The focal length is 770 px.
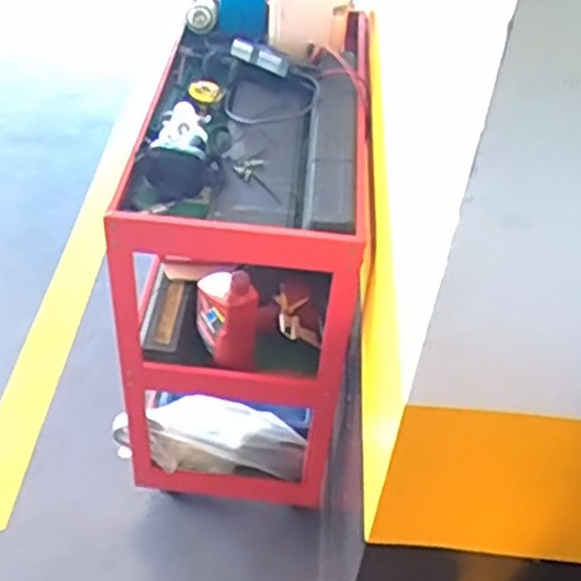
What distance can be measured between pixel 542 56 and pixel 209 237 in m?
0.628

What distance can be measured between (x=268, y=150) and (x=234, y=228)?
21.6cm

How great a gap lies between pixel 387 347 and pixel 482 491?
0.782 feet

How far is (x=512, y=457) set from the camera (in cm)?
71.5

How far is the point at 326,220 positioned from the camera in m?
0.986

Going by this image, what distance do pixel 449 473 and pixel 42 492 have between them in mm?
1035

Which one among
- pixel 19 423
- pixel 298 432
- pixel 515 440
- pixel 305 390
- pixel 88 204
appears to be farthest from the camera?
pixel 88 204

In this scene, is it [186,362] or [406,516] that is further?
[186,362]

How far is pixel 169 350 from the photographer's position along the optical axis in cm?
120.6

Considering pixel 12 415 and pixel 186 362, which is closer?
pixel 186 362

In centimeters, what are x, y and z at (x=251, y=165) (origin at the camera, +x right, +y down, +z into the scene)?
(-5.8, -18.3, 112.8)

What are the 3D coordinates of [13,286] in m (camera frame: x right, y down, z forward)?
(-0.674, -0.009, 1.854)

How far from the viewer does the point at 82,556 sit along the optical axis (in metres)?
1.441

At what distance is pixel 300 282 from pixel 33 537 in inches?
28.12

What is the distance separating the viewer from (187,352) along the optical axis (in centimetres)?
122.1

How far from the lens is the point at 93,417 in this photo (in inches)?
64.70

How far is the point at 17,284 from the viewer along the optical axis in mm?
1861

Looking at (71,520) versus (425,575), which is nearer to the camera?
(425,575)

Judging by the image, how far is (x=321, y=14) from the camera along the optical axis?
4.236 ft

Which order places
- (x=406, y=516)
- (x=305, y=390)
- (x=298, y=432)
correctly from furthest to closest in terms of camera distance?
(x=298, y=432) > (x=305, y=390) > (x=406, y=516)

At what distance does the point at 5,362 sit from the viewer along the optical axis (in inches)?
69.58

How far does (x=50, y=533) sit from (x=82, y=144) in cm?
135.3

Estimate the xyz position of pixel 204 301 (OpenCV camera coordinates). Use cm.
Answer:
(-13.4, 1.8, 118.9)
